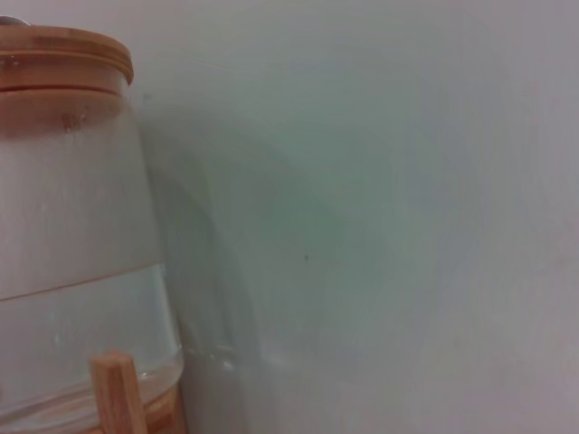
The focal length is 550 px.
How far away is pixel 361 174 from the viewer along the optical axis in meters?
0.392

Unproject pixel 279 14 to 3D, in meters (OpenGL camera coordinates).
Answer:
(-0.012, 0.149, -0.401)

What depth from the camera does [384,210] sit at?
1.278ft

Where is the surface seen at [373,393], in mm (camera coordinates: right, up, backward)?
(57, -129, -406)

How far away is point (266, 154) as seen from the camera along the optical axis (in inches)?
16.30

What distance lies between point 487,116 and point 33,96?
27.5 cm

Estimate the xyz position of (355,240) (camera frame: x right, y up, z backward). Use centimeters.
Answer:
(4.4, -1.5, -39.8)

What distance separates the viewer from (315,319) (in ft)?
1.361

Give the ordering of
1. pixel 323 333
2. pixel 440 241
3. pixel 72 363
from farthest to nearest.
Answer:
pixel 323 333 > pixel 440 241 > pixel 72 363

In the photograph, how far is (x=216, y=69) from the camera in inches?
16.56

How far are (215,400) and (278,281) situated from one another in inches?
4.61

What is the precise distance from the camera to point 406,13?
373 millimetres

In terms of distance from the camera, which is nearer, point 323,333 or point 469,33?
point 469,33

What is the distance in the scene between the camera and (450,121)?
14.55 inches

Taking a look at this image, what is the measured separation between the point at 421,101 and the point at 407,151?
0.113 ft

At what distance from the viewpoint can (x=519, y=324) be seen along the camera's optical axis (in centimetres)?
36.8

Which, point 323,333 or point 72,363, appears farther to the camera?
point 323,333

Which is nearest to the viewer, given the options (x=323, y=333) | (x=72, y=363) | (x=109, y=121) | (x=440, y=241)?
(x=72, y=363)

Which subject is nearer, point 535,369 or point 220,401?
point 535,369

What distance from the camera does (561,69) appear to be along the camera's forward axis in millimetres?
347

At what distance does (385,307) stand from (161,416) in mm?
171

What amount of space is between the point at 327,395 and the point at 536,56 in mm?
278

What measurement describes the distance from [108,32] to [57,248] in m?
0.221
